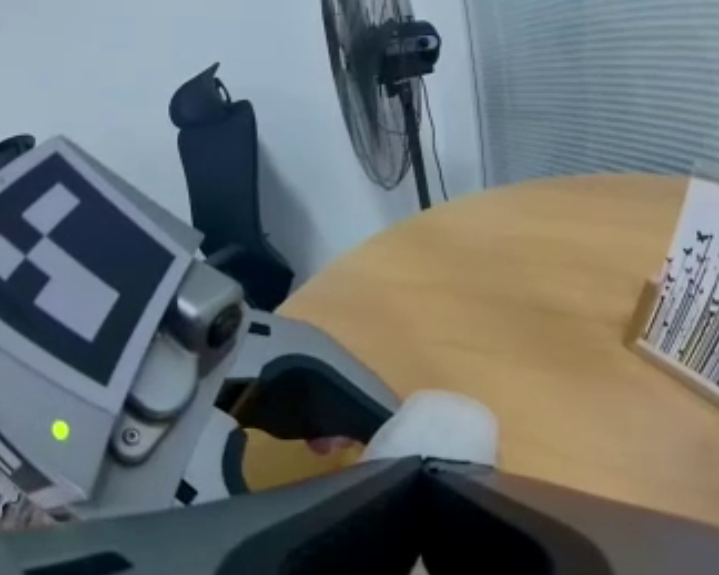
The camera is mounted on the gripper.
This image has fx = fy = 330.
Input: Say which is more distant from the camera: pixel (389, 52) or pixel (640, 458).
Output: That's pixel (389, 52).
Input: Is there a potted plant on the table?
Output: No, none is visible.
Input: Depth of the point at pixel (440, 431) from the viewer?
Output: Estimated at 13.5 cm.
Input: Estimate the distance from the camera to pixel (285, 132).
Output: Somewhere near 134.3 cm.
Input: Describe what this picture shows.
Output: A gripper's camera looks over a round wooden table where another gripper with a black-and-white square marker is beside a rounded white object, with an office chair, a fan and window blinds behind.
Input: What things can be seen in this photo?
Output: Wooden table, black office chair, fan, window blinds, grippers, black-and-white marker, white object, patterned card in a holder
